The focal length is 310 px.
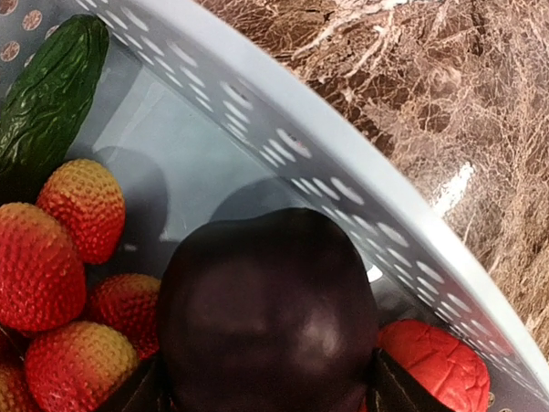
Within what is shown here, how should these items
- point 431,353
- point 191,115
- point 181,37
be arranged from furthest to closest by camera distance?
point 191,115 → point 431,353 → point 181,37

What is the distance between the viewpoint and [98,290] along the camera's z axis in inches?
3.77

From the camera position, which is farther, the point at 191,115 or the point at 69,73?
the point at 191,115

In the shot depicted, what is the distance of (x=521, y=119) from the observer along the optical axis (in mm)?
141

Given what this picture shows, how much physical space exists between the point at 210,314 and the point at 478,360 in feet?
0.379

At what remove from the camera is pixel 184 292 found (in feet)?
0.251

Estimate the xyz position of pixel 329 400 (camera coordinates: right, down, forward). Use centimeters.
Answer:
(1.6, 5.3, 7.4)

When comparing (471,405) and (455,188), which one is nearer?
(471,405)

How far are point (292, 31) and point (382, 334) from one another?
14.1cm

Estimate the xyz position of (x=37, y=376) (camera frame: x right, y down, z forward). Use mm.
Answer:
(-65, 48, 60)

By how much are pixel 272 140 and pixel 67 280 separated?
68mm

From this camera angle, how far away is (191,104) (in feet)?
0.406

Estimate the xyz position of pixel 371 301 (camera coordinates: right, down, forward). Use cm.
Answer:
(2.9, 2.8, 8.8)

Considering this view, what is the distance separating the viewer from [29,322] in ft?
0.206

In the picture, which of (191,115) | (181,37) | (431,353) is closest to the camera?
(181,37)

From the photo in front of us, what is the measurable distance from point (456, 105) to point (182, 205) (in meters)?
0.142

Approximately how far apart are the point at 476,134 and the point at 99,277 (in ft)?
0.662

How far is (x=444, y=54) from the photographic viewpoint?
0.133m

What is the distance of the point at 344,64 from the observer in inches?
5.11

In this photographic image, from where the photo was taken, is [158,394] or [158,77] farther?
[158,77]

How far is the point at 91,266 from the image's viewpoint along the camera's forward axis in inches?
5.09

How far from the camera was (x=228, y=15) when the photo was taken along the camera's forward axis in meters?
0.123
